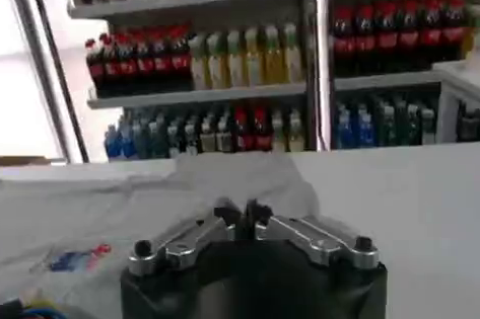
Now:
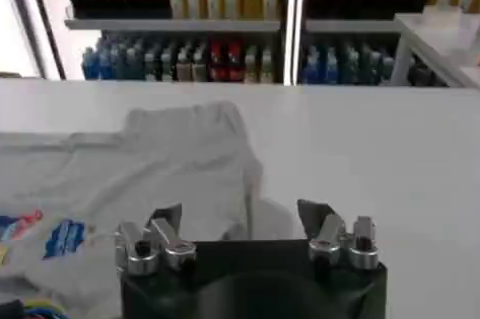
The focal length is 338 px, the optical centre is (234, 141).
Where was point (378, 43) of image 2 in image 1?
[410, 95]
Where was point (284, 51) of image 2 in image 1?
[313, 112]
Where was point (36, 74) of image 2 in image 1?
[60, 155]
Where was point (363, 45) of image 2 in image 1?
[396, 99]
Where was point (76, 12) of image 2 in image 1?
[99, 92]
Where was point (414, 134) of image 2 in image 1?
out of view
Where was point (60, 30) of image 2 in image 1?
[83, 112]
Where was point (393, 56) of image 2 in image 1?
[432, 107]
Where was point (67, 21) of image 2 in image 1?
[90, 102]
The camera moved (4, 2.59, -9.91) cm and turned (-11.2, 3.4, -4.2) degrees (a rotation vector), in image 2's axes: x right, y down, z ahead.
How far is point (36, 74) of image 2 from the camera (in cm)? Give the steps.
Match in image 1: (60, 155)
Lens distortion: small
With the camera's turn undone = (60, 155) rotated by (11.2, -3.4, 4.2) degrees = (33, 74)
Parallax in x = 33 - 36 = -3 px, too small to triangulate
Estimated depth ≈ 225.6 cm
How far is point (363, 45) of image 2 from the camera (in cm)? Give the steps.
Match in image 1: (396, 99)
Lens distortion: small
With the camera's turn undone = (396, 99) rotated by (11.2, -3.4, 4.2) degrees = (383, 43)
Parallax in x = 383 - 363 = 20 px
Pixels from centre = 383 - 234 = 149 px
Depth = (focal length * move right - pixels from centre * move ahead) / parallax = (338 * 4 - 149 * (-9.91)) / 20 = (1352 - (-1476.59)) / 20 = 2828.59 / 20 = 141.4 cm
